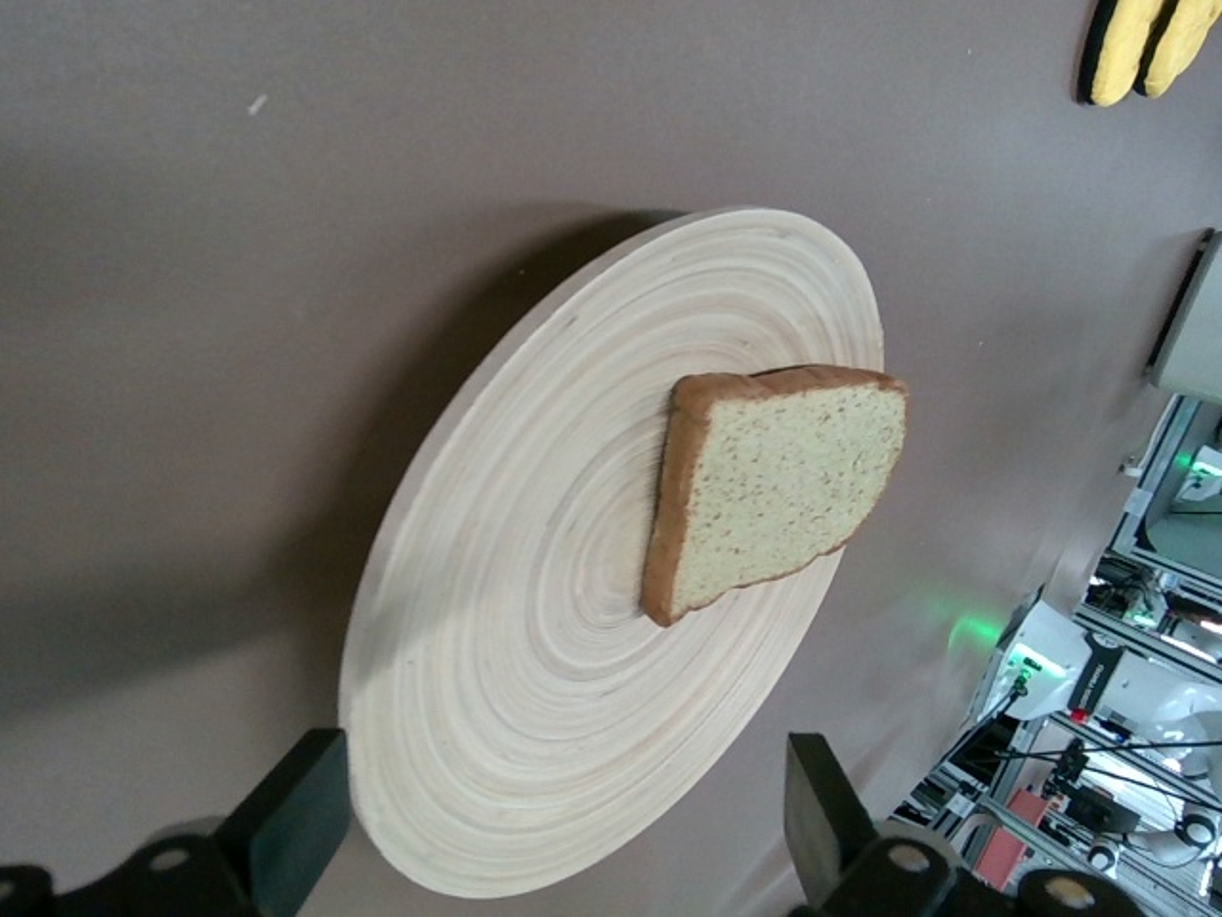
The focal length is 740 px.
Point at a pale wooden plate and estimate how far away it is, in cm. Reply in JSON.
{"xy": [516, 688], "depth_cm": 29.2}
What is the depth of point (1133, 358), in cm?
108.8
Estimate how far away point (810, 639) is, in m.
0.559
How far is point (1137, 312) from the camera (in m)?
0.979
